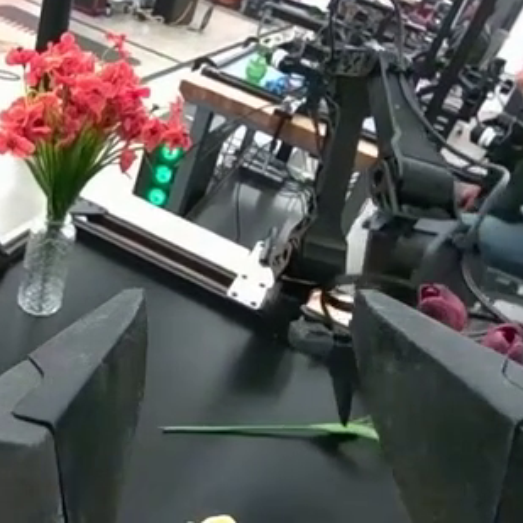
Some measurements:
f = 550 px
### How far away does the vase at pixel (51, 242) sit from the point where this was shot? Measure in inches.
25.3

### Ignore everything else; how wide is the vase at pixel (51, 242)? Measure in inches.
2.0

